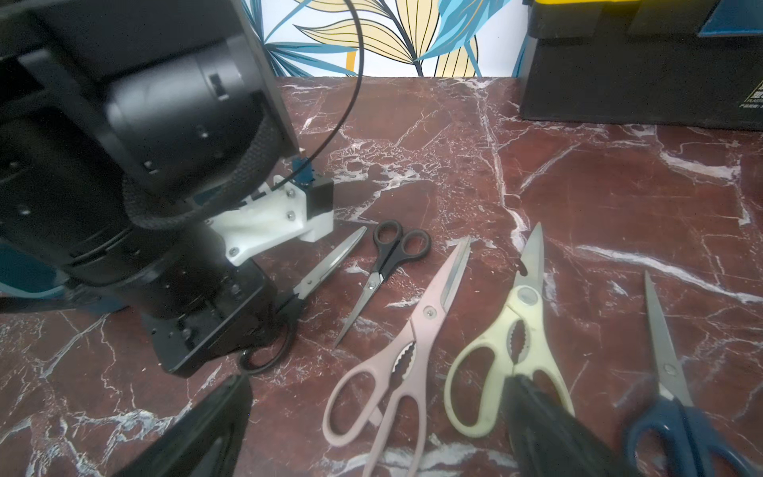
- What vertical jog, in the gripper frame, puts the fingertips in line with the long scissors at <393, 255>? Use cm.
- Down by 5.3 centimetres.
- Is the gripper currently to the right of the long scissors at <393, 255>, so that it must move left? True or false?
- False.
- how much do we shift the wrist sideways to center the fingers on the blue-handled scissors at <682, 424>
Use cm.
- Right by 19.2 centimetres.
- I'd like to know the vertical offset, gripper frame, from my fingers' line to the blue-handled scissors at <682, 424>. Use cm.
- Down by 8.6 centimetres.
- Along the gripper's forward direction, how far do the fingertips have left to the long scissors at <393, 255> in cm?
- Roughly 17.6 centimetres.
